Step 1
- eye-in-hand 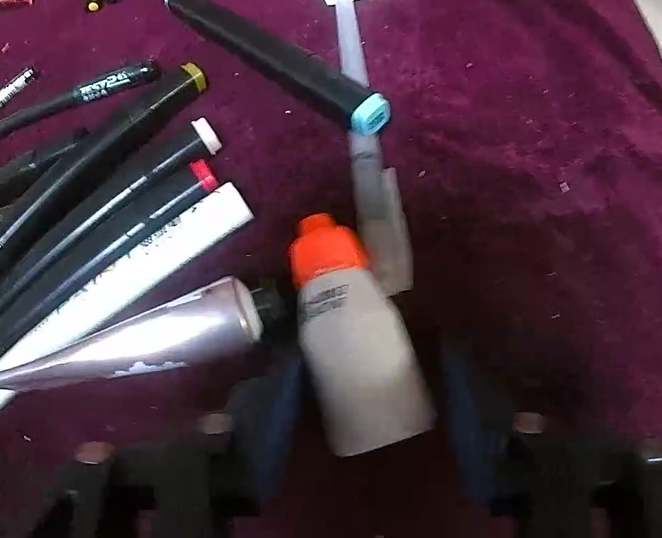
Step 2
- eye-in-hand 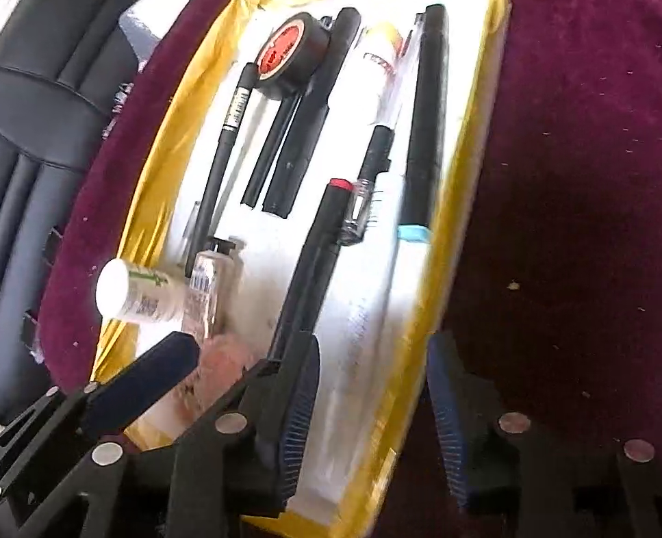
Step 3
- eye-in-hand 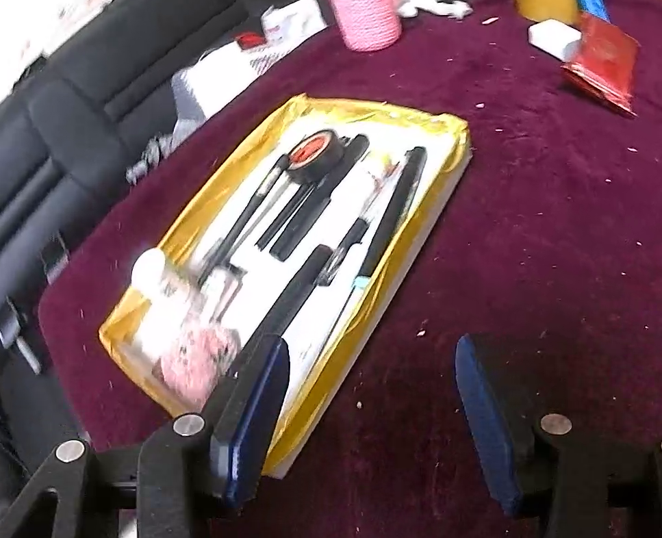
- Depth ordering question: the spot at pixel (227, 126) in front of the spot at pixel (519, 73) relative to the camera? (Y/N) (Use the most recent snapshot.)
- N.
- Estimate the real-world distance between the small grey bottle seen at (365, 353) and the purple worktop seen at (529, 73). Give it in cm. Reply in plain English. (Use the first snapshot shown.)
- Estimated: 14.1 cm.
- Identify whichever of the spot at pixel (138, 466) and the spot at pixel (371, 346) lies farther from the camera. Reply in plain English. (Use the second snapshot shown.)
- I think the spot at pixel (371, 346).
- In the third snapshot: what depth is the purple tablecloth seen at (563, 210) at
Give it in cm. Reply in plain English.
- Depth: 28.9 cm.
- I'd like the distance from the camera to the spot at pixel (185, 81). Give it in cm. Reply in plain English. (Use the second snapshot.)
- Close to 24.7 cm.
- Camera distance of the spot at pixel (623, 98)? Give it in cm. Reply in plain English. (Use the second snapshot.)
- Roughly 16.2 cm from the viewpoint.
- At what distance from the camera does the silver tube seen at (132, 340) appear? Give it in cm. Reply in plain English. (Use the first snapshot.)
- Roughly 12.1 cm.
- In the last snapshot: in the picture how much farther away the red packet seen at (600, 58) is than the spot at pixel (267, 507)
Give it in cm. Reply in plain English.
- 9.2 cm farther.
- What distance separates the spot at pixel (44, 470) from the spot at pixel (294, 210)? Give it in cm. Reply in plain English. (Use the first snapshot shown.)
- My estimate is 14.7 cm.
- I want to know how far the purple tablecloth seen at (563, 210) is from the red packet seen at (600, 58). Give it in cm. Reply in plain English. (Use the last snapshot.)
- About 20.1 cm.
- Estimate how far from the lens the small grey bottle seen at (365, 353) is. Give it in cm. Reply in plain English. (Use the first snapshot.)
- Depth: 10.8 cm.
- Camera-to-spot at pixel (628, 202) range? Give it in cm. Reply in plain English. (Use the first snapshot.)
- The depth is 12.9 cm.
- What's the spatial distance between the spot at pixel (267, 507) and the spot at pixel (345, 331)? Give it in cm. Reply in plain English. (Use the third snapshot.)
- approx 12.8 cm
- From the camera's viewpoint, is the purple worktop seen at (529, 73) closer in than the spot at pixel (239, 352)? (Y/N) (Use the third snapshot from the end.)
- N.
